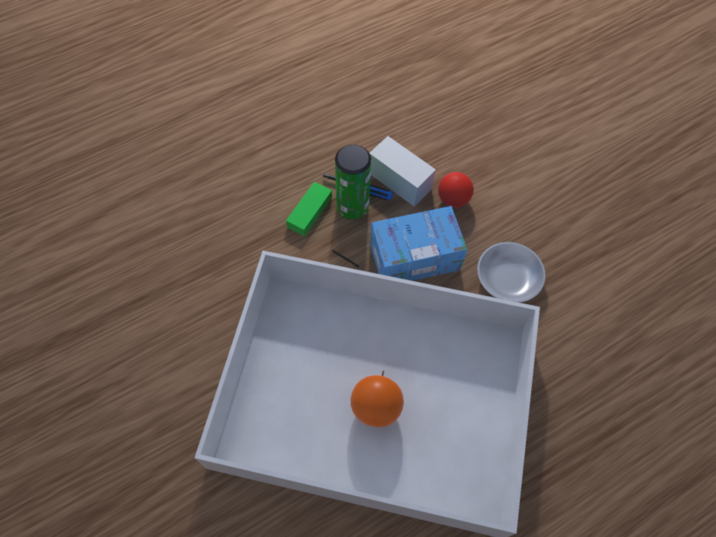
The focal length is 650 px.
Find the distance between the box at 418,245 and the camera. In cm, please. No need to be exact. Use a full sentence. From where the picture was taken, the box at 418,245 is about 96cm away.
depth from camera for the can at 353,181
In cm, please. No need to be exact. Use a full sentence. In camera coordinates, the can at 353,181 has a depth of 95cm.
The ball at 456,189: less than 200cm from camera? yep
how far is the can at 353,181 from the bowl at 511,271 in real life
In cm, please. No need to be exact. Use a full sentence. The bowl at 511,271 and the can at 353,181 sit about 28cm from each other.
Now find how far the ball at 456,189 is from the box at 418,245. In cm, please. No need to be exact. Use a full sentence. Measured point to point, the box at 418,245 and the ball at 456,189 are 13cm apart.
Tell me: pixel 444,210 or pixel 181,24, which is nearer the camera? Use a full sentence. Of pixel 181,24 and pixel 444,210, the one nearer the lens is pixel 444,210.
